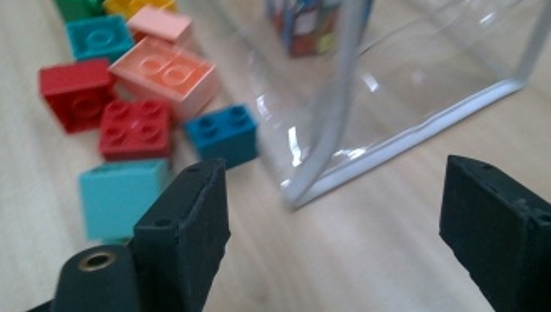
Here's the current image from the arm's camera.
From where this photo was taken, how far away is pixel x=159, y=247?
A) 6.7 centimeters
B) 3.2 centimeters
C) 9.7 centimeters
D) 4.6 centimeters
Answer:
A
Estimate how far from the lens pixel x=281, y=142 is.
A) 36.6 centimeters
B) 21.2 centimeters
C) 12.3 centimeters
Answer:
B
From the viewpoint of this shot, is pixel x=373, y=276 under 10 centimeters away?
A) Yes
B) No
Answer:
B
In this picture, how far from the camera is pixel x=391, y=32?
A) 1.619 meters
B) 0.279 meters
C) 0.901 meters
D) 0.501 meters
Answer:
B
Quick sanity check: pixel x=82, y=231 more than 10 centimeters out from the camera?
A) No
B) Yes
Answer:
B
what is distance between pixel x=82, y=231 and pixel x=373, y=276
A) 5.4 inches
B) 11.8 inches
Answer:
A
